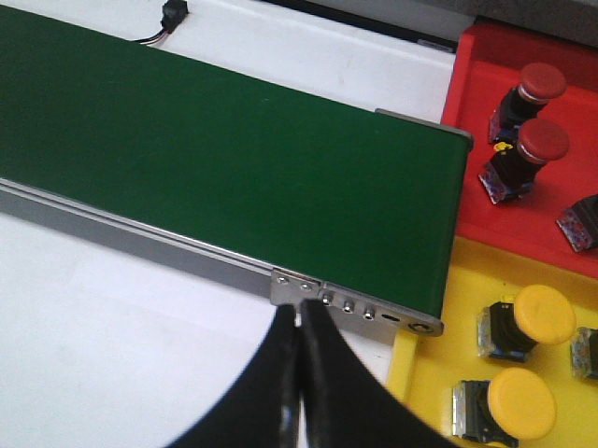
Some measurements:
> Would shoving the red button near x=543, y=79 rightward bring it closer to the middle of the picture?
no
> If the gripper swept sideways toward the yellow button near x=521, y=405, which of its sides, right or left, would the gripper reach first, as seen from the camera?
left
